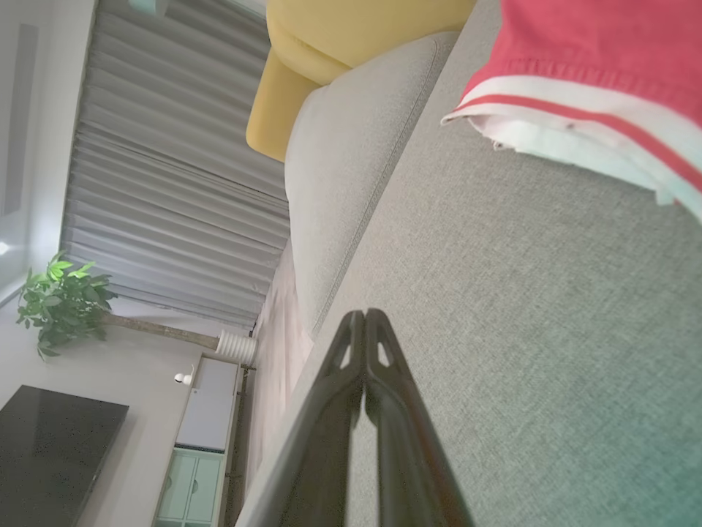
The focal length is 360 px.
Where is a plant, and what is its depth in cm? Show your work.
Position in the image: (66, 297)
Edges: (49, 262), (77, 338)
Size in pixels = sqrt((77 - 49)**2 + (338 - 262)**2) = 81 px
Physical size ~ 68.1 cm
Distance from the camera = focal length * physical size / size in pixels = 360 * 68.1 / 81 = 302.7 cm
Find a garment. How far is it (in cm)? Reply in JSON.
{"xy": [661, 92], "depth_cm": 9.4}
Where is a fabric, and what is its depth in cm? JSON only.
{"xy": [368, 145], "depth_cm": 56.5}
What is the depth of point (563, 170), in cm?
15.7
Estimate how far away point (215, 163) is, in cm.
340.6
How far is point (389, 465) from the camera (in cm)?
6.3
